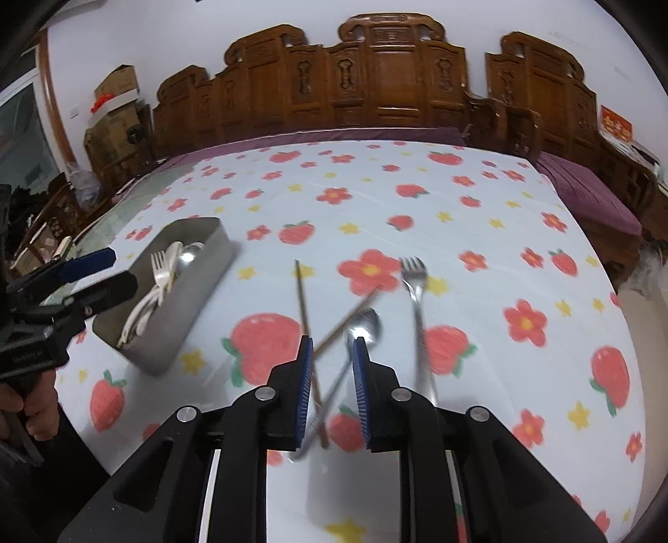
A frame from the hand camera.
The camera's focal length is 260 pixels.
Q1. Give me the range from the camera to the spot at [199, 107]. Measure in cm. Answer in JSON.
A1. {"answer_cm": 123.9}

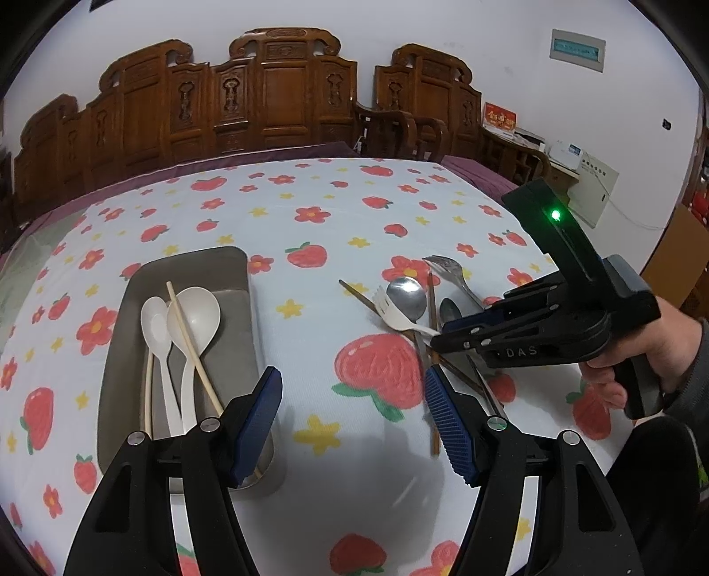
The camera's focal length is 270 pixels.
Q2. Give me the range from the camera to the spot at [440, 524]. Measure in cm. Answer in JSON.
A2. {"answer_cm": 13.5}

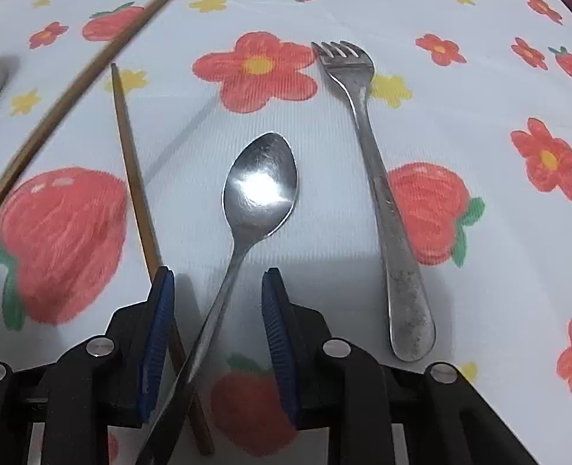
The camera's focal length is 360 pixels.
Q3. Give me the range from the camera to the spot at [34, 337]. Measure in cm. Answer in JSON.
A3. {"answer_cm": 11.8}

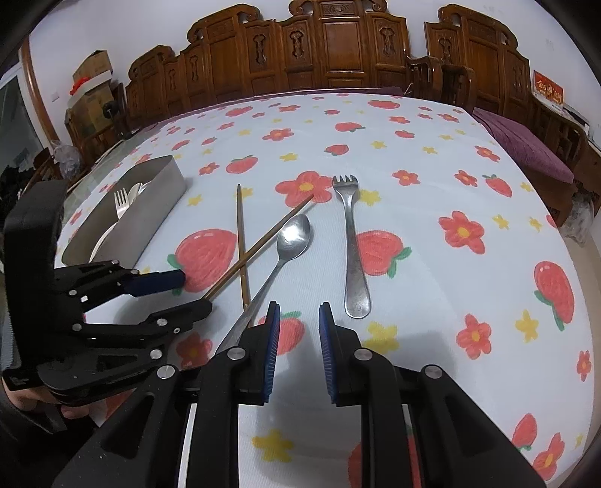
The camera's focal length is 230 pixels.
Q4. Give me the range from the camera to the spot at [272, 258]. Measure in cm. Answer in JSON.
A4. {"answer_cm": 20.6}

